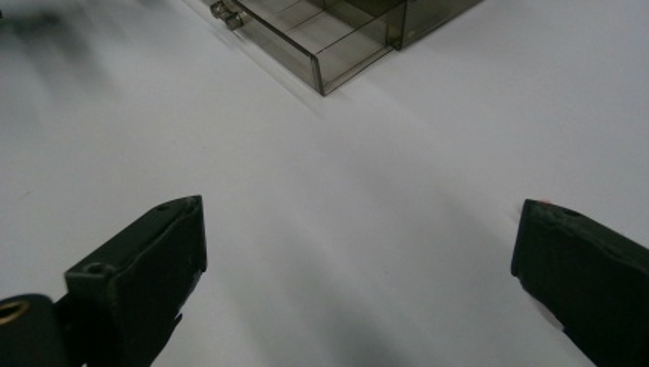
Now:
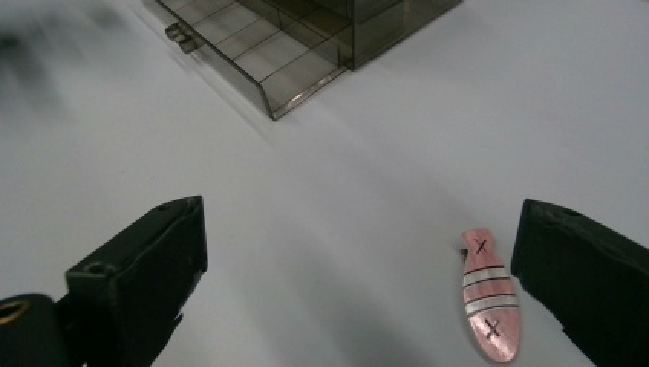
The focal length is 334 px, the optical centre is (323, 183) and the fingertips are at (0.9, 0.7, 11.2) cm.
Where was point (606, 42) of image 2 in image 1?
out of view
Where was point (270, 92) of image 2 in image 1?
[321, 67]
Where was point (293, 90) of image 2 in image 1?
[340, 68]
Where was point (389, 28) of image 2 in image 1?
[436, 8]
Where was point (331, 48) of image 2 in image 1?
[380, 26]
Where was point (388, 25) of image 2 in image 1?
[435, 5]
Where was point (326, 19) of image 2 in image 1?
[370, 0]
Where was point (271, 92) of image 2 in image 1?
[322, 67]
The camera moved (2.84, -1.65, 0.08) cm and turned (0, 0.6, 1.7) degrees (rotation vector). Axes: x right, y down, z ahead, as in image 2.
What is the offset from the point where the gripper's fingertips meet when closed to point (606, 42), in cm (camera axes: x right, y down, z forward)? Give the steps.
Match in image 1: out of view, so can't triangulate
Estimated depth ≈ 23.7 cm
Right of the camera ≈ 20.3 cm
Down from the camera ≈ -10.1 cm
Offset = (right, down, depth) - fingertips = (20.3, -10.1, 23.7) - (0.9, 0.7, 11.2) = (19.4, -10.8, 12.5) cm
Is that point where the fingertips would close? no
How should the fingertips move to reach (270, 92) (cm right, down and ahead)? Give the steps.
Match in image 1: (321, 67)
Lens distortion: small
With the camera's turn undone = (321, 67) rotated by (0, -0.6, -1.7) degrees = (314, 67)
Parallax in x = 314 - 270 = 44 px
Pixels from centre = 314 - 323 = -9 px
Depth = (focal length × move right - pixels from centre × move ahead) / parallax = (334 × 2.84 - (-9) × 0.08) / 44 = (948.56 - (-0.72)) / 44 = 949.28 / 44 = 21.6 cm
Right of the camera = (x - centre x) × depth / focal length = (270 - 323) × 21.6 / 334 = -3.4 cm
Down from the camera = (y - centre y) × depth / focal length = (92 - 183) × 21.6 / 334 = -5.9 cm
Offset = (right, down, depth) - fingertips = (-3.4, -5.9, 21.6) - (0.9, 0.7, 11.2) = (-4.3, -6.6, 10.4) cm
Is that point where the fingertips would close? no
